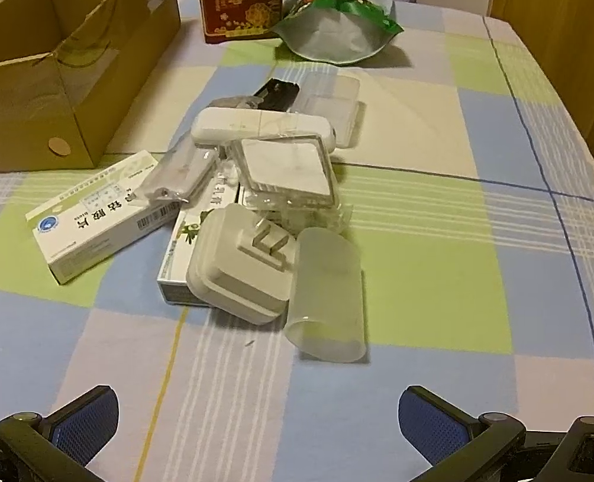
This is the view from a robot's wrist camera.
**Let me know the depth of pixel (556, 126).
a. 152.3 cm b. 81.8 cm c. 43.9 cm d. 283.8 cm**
c.

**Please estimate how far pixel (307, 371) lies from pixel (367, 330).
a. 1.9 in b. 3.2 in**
a.

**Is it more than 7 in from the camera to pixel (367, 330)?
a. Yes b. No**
a.

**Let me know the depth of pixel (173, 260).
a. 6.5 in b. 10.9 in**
b.

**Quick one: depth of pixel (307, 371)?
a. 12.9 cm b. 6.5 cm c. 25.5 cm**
c.

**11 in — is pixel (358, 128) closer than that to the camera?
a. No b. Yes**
a.

